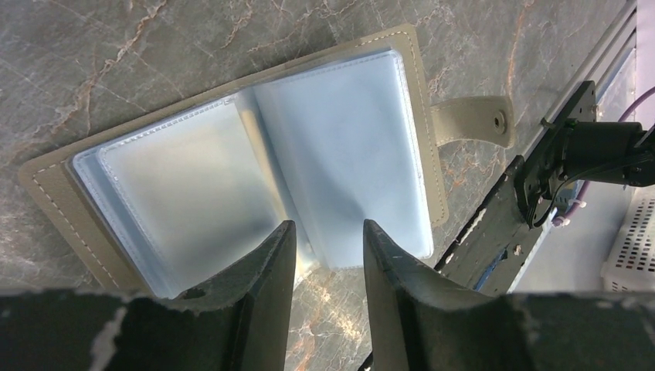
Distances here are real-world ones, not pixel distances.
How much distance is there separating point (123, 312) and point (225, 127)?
0.105 metres

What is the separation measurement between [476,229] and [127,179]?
0.881ft

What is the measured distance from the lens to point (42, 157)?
10.1 cm

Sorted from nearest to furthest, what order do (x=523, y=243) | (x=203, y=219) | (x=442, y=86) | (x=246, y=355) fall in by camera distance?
(x=246, y=355) < (x=203, y=219) < (x=442, y=86) < (x=523, y=243)

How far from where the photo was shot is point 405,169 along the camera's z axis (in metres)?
0.141

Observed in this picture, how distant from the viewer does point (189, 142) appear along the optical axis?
12.0 centimetres

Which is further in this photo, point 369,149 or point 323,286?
point 323,286

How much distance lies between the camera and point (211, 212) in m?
0.133

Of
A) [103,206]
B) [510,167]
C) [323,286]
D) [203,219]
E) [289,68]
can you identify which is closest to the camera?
[103,206]

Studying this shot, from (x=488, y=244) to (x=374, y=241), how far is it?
0.236 metres

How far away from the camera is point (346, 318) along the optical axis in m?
0.207

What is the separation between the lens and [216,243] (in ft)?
0.447

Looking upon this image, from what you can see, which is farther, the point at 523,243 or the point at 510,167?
the point at 523,243

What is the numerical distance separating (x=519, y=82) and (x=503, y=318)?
32.6 centimetres

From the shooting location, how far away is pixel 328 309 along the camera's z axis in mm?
196

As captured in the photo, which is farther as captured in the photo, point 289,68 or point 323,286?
point 323,286

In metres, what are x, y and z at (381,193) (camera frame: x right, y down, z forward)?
(0.021, 0.003, 0.148)

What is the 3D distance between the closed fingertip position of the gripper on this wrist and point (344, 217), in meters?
0.011

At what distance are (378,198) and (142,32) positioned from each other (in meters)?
0.111

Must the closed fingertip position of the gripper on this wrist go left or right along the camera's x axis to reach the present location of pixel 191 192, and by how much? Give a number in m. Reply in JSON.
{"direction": "left", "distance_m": 0.051}

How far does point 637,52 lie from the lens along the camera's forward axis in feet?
1.717

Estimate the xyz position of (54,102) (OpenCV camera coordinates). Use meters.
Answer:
(-0.090, -0.027, 0.107)

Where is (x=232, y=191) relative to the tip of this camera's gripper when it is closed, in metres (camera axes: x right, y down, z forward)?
(-0.039, -0.017, -0.012)

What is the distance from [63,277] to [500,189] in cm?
31.5

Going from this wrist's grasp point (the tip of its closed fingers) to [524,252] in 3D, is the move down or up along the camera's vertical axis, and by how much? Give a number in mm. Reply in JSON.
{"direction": "down", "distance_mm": 52}

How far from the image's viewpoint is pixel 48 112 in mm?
106

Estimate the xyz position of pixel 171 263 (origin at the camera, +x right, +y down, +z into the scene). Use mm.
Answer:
(-61, 29, 125)
